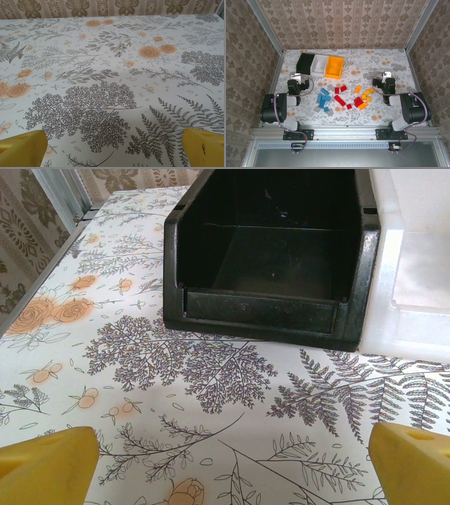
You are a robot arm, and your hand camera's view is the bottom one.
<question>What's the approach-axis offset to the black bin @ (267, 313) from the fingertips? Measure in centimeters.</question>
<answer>Around 8.5 centimeters forward.</answer>
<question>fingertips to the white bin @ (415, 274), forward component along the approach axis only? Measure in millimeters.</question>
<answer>154 millimeters or so.</answer>
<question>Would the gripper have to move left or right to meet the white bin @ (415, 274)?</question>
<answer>Going by the photo, right.</answer>
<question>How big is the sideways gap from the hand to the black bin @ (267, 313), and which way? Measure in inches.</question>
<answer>Roughly 0.9 inches right.</answer>
